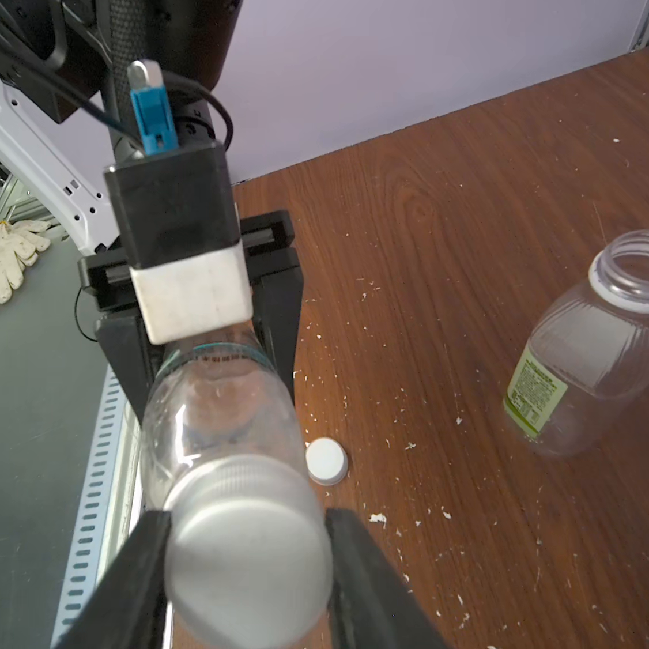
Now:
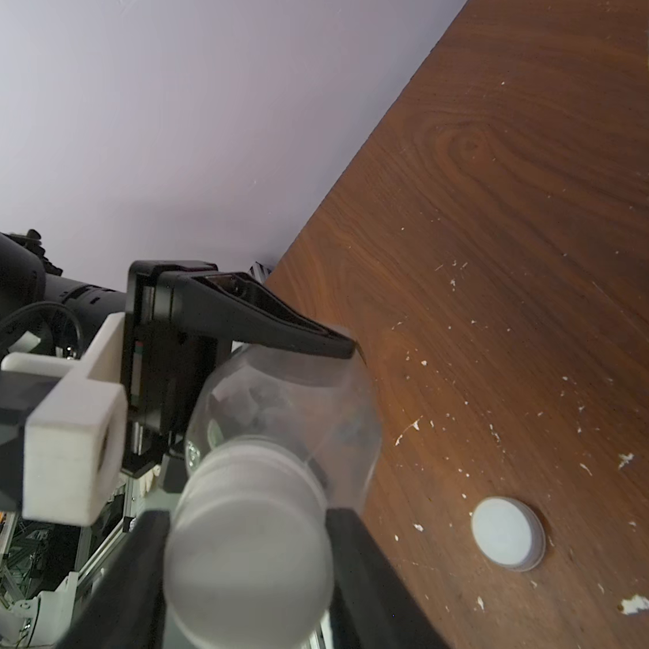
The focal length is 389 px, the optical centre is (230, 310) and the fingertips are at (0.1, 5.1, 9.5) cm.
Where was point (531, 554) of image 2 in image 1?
[336, 477]
